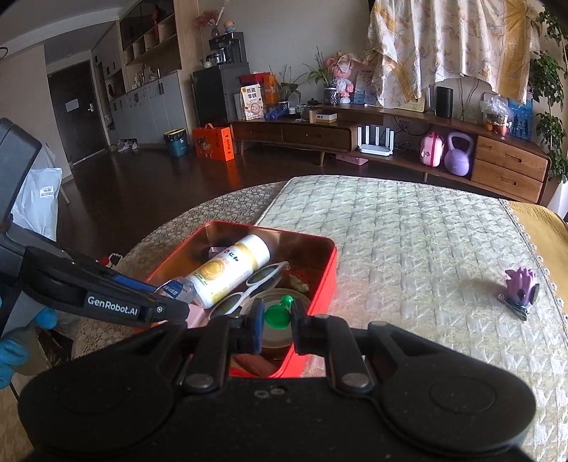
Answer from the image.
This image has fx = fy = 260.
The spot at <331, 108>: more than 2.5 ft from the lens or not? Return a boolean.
true
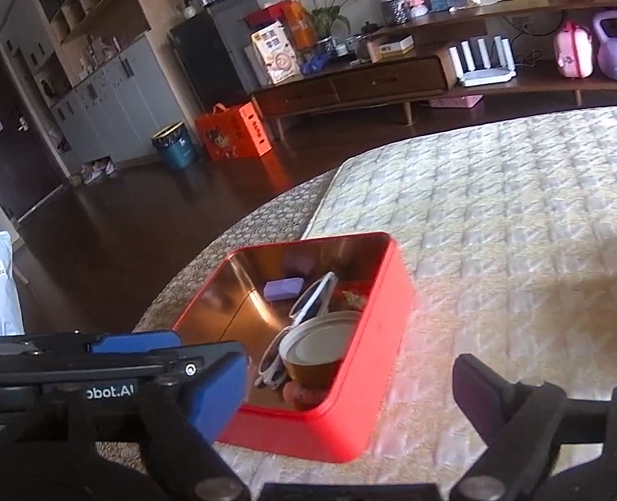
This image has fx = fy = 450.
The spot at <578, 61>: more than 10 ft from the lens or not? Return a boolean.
false
